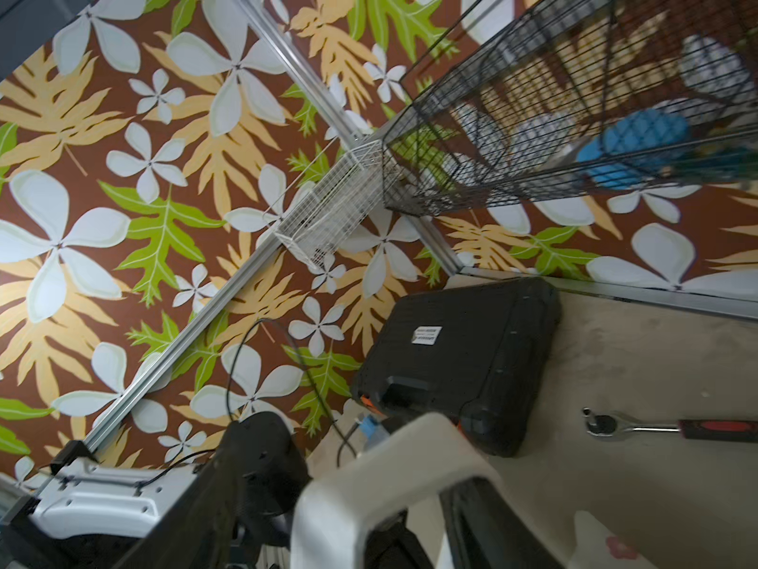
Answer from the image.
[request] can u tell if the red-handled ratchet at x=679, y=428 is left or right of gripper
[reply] right
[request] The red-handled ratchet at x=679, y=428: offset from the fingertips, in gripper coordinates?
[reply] 36.0 centimeters to the right / 18.8 centimeters down / 17.6 centimeters forward
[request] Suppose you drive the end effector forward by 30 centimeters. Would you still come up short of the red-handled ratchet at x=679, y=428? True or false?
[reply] false
